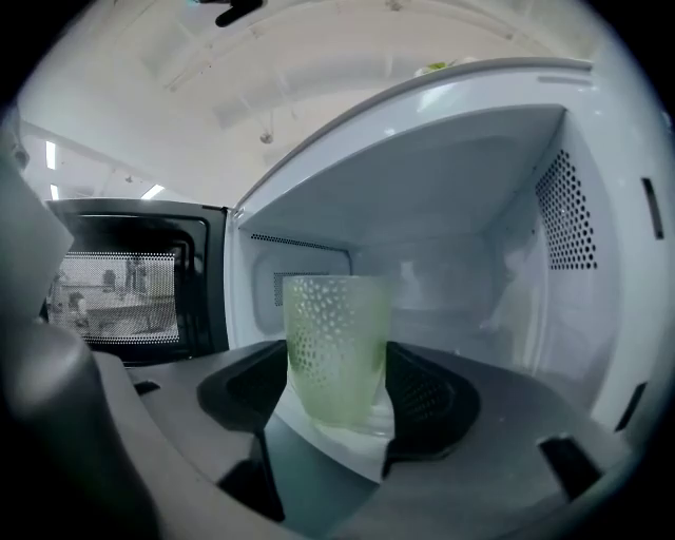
**Locate the pale green dotted cup with one point.**
[335, 352]

**Nearer to camera: the point at [359, 156], or the point at [235, 341]?**
Looks like the point at [359, 156].

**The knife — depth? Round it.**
No knife in view, so I can't say.

